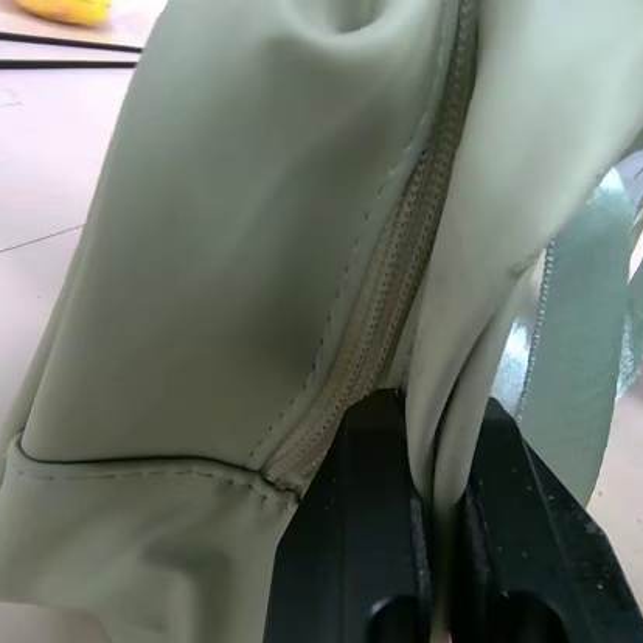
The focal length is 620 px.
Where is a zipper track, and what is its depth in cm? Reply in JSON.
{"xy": [403, 249], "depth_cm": 8.1}
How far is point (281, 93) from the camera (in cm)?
7.1
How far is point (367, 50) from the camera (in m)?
0.07
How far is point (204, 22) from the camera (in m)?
0.07
